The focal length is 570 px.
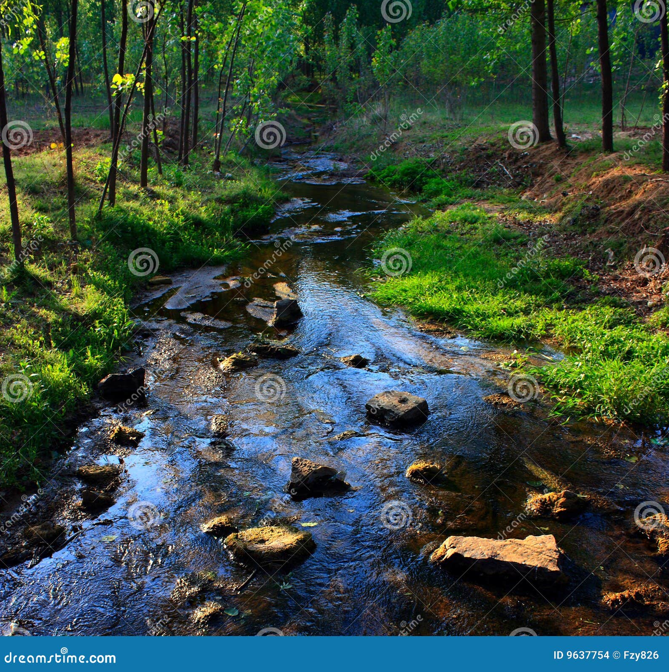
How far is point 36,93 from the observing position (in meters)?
33.3

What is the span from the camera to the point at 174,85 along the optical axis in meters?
29.2

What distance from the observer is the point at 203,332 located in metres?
10.3

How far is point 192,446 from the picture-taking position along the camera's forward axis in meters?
6.92

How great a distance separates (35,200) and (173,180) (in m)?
5.41

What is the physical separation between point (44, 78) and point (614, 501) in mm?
34724

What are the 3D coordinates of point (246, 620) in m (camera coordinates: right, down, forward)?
(-0.71, 2.31, 4.62)

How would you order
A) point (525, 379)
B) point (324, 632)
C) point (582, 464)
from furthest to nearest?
point (525, 379) → point (582, 464) → point (324, 632)

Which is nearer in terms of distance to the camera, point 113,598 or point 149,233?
point 113,598

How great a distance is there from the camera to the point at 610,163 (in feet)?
48.8

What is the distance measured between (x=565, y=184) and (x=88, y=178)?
1313 centimetres

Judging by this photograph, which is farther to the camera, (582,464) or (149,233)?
(149,233)

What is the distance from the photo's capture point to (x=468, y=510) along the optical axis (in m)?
5.92

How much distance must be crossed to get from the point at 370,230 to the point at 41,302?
10.5 meters

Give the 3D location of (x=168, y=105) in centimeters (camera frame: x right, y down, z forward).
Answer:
(-996, -1382, 3406)

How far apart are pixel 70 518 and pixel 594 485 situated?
556cm

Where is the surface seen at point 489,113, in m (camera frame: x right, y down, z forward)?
(9.68, -13.84, 35.37)

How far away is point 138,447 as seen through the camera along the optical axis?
6924 mm

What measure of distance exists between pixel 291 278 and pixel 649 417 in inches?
325

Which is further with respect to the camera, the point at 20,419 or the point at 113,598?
the point at 20,419

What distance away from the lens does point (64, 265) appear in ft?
34.5

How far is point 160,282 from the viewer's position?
40.9ft

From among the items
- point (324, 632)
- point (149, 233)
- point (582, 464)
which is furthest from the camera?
point (149, 233)
